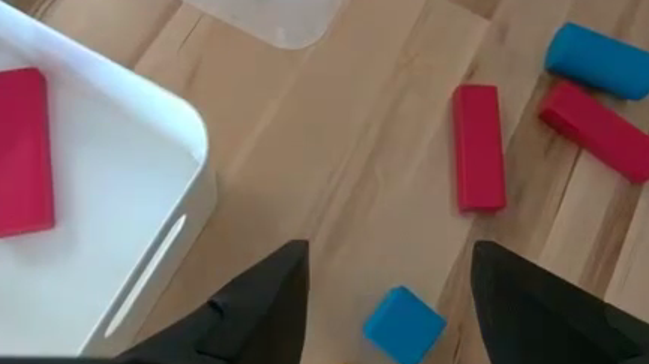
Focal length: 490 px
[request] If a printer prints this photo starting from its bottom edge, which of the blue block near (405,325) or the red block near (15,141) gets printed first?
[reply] the blue block
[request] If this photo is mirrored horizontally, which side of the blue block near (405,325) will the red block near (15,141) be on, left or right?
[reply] right
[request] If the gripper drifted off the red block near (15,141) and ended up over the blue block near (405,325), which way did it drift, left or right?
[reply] right
